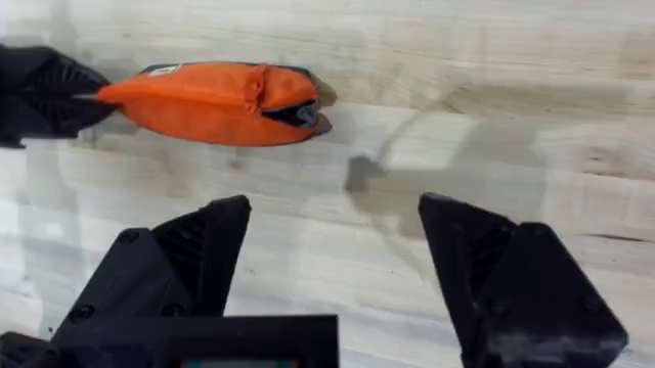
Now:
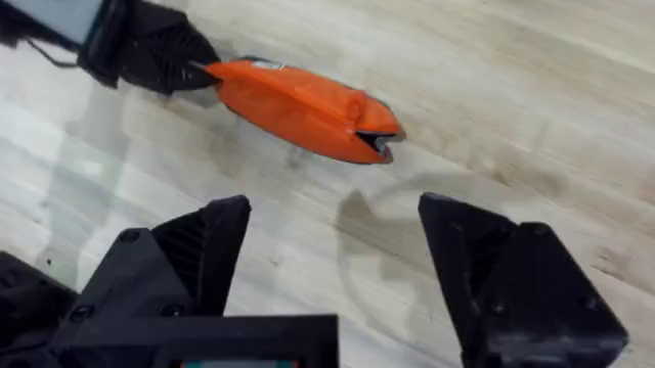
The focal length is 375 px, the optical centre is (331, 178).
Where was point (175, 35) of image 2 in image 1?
[49, 73]
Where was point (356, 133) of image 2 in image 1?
[264, 114]
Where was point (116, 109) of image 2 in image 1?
[52, 165]
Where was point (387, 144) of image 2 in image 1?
[319, 111]
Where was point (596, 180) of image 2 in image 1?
[561, 73]
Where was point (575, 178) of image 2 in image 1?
[537, 78]
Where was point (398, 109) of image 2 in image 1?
[319, 69]
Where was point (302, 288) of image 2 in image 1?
[285, 287]
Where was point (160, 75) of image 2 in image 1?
[46, 122]
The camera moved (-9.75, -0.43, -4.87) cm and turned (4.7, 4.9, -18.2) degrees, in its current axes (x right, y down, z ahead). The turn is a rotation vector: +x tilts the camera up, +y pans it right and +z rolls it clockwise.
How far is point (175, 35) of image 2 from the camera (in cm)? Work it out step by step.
In image 1: (49, 73)
Lens distortion: small
Corrected for the turn = (49, 73) rotated by (-4.7, -4.9, 18.2) degrees = (51, 9)
Shift in x = 51 − 175 = -124 px
Pixels from centre = 51 − 331 = -280 px
Depth = (focal length × move right − pixels from centre × move ahead) / shift = (375 × (-9.75) − (-280) × (-4.87)) / (-124) = (-3656.25 − 1363.6) / (-124) = -5019.85 / (-124) = 40.5 cm
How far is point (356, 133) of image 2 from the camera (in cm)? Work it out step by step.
In image 1: (264, 114)
Lens distortion: small
Corrected for the turn = (264, 114) rotated by (-4.7, -4.9, 18.2) degrees = (251, 121)
Shift in x = 251 − 356 = -105 px
Pixels from centre = 251 − 331 = -80 px
Depth = (focal length × move right − pixels from centre × move ahead) / shift = (375 × (-9.75) − (-80) × (-4.87)) / (-105) = (-3656.25 − 389.6) / (-105) = -4045.85 / (-105) = 38.5 cm
